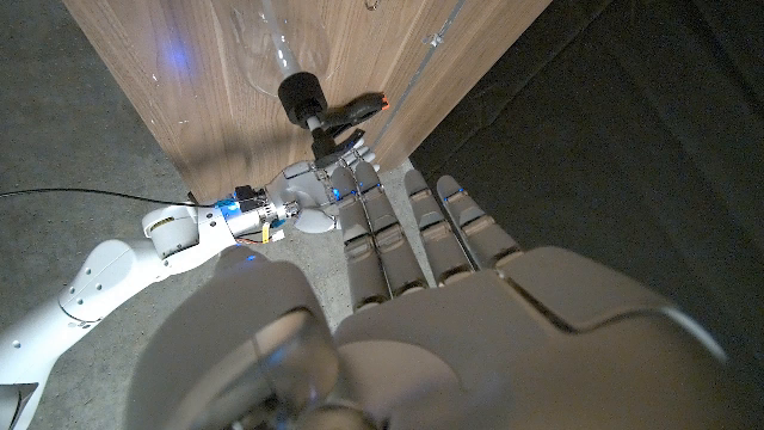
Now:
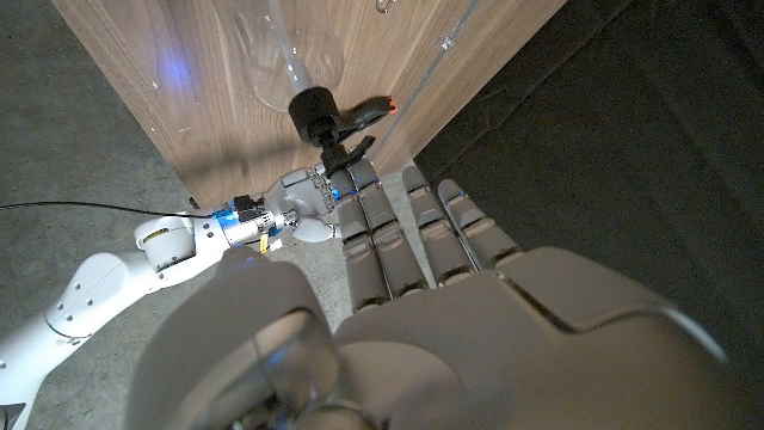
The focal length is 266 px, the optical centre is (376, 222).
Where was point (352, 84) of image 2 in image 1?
[345, 79]
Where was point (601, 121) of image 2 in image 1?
[587, 118]
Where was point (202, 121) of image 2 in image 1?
[199, 113]
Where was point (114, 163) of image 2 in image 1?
[114, 159]
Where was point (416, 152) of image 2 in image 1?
[411, 149]
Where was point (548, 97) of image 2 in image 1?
[538, 95]
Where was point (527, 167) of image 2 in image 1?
[518, 164]
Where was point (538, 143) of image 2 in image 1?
[529, 140]
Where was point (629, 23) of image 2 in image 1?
[613, 23]
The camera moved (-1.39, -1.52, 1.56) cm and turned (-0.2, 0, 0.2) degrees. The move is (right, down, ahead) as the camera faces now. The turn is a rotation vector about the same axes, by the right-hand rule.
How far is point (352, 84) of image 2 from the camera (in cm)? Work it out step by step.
Match in image 1: (345, 79)
Lens distortion: small, but non-square pixels can throw off triangulation
Estimated depth ≈ 40.4 cm
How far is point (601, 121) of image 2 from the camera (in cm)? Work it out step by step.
Match in image 1: (587, 118)
Lens distortion: small, but non-square pixels can throw off triangulation
Estimated depth ≈ 53.0 cm
